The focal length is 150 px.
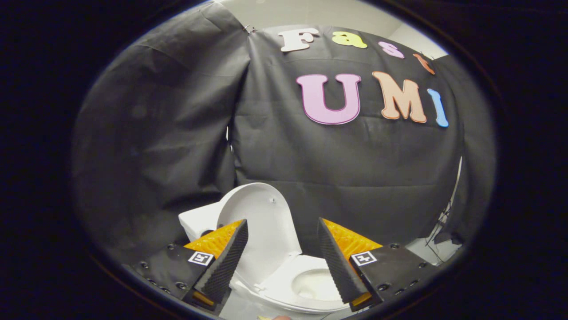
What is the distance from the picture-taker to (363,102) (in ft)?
1.77

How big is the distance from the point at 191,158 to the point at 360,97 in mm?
758

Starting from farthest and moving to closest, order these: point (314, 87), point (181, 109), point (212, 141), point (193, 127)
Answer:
point (314, 87)
point (212, 141)
point (193, 127)
point (181, 109)

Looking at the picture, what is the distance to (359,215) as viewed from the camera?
62.0cm

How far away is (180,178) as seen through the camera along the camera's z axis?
1.265 feet

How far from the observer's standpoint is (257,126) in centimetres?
68.4

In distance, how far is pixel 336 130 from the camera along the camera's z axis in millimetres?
605

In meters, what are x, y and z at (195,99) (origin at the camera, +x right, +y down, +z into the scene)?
(-0.357, -0.297, 0.427)

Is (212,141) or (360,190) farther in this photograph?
(360,190)

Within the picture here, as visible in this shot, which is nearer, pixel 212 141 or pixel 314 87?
pixel 212 141

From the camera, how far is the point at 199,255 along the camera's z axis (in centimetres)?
6.3

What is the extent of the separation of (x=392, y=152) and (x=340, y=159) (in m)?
0.27

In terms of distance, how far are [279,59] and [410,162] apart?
0.94 m

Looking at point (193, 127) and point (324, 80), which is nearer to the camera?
point (193, 127)

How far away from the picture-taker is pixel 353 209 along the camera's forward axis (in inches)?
24.59

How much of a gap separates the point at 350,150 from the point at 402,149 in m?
0.28

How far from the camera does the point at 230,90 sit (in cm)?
56.7

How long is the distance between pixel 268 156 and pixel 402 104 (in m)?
0.75

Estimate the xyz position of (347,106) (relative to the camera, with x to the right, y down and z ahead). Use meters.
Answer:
(0.272, -0.307, 0.565)

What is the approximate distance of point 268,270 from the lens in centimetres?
37.6

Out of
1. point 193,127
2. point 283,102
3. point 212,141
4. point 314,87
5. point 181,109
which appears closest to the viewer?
point 181,109

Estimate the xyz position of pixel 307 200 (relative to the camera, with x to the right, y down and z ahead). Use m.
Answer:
(0.096, 0.189, 0.678)

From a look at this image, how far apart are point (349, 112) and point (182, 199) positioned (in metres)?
0.77
